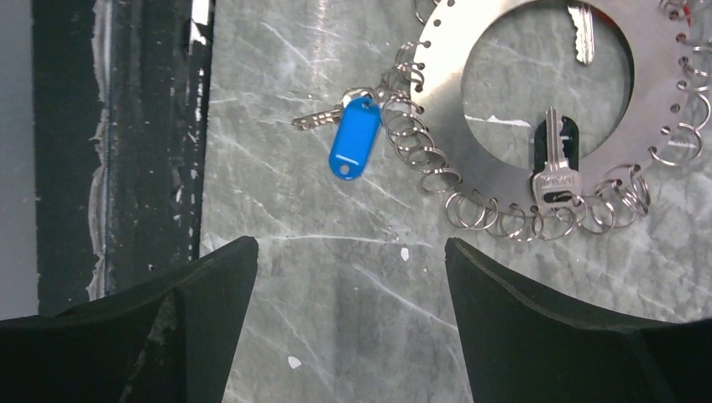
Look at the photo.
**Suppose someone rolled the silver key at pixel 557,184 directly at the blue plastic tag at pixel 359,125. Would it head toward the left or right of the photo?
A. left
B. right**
A

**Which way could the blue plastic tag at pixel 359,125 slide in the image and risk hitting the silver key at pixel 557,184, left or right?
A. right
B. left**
A

